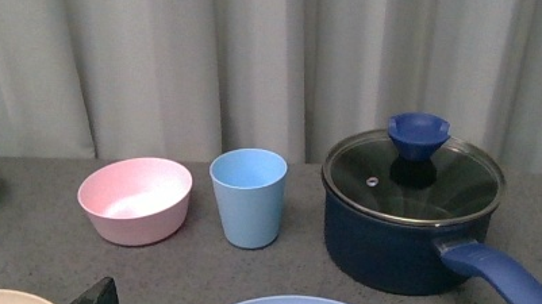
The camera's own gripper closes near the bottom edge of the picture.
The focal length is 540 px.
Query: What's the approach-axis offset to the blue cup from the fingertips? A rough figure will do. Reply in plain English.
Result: Along where the gripper points, the separation between its tips and the blue cup is 36 cm.
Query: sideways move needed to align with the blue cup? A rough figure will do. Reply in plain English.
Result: To be in line with the blue cup, the fingertips should slide 5 cm left.
